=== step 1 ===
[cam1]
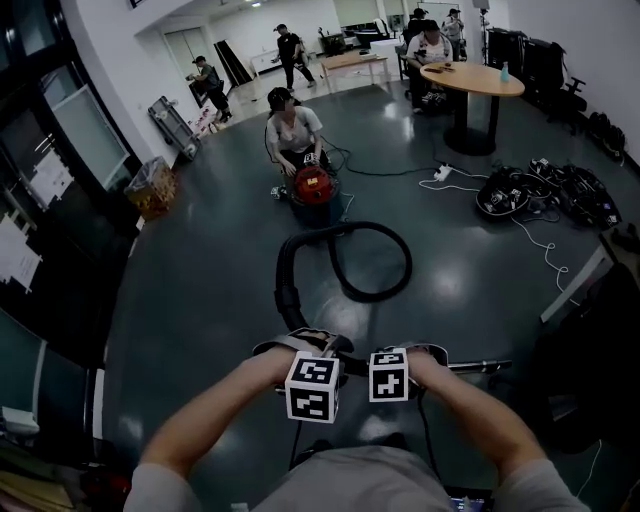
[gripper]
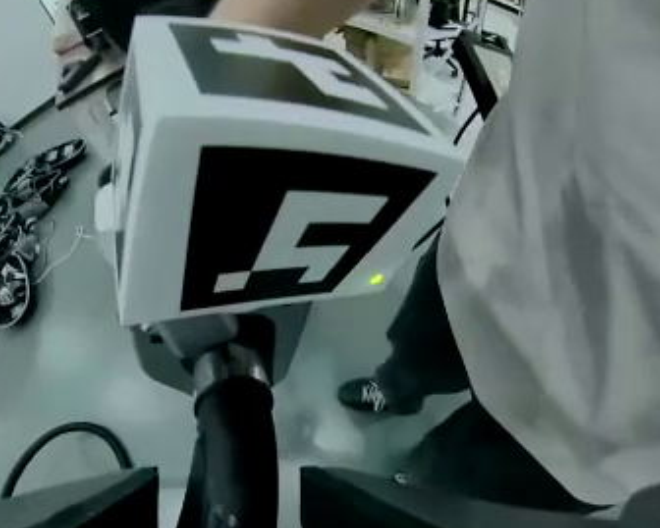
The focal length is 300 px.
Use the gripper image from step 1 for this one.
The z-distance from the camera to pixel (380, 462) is 84.8cm.
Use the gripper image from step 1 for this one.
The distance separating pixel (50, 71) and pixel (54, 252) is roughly 287.0cm.
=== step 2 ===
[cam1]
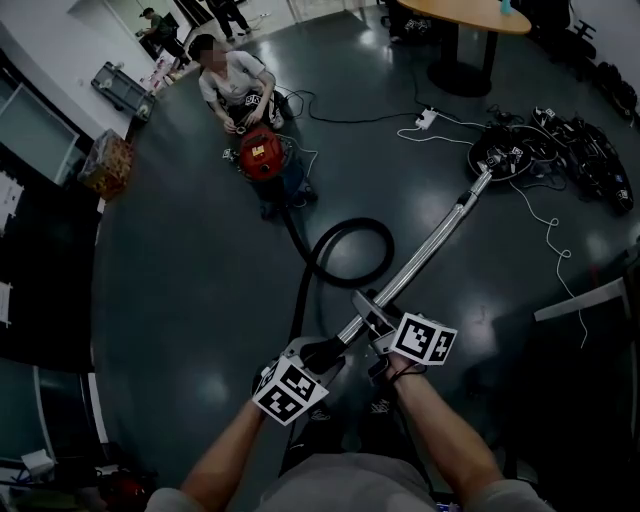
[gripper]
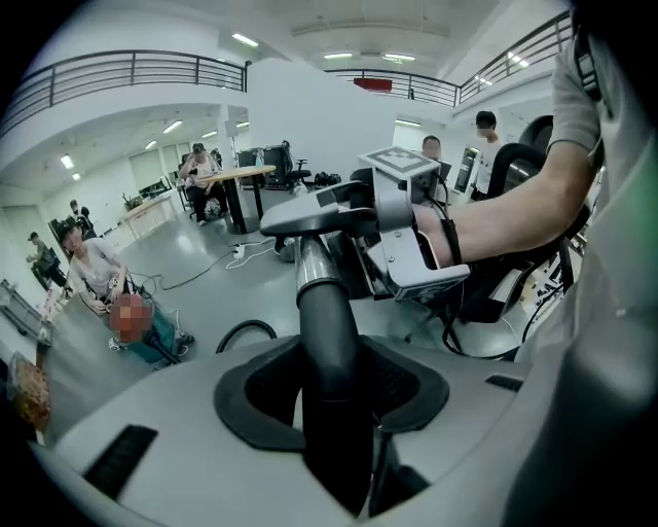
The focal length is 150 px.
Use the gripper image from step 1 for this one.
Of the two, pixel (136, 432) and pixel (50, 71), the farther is pixel (50, 71).
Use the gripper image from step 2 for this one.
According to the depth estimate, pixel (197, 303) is 101.5cm from the camera.
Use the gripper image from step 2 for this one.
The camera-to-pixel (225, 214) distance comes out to 240.5cm.
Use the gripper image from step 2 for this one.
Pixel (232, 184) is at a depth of 149.6cm.
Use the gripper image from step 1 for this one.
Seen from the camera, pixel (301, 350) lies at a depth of 101.9cm.
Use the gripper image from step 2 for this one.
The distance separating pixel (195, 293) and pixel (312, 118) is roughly 417.0cm.
